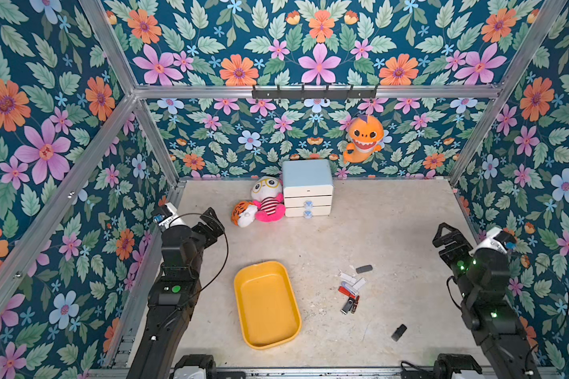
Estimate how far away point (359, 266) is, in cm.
97.8
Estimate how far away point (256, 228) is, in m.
1.070
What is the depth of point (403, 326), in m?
0.850
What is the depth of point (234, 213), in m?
1.058
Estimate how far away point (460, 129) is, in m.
1.086
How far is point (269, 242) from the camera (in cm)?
103.6
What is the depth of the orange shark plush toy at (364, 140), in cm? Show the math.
Endpoints: (349, 138), (379, 143)
Real size: about 10.5 cm
Apparent size = sqrt((379 - 349)^2 + (143 - 138)^2) = 30 px
Focal length: about 290 px
Depth = focal length * real size / apparent size = 290 * 10.5 / 30 = 101.5 cm
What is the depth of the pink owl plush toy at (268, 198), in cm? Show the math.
Endpoints: (264, 175), (272, 222)
Real size: about 18.6 cm
Apparent size = sqrt((272 - 264)^2 + (222 - 175)^2) = 48 px
Depth = focal length * real size / apparent size = 290 * 18.6 / 48 = 112.4 cm
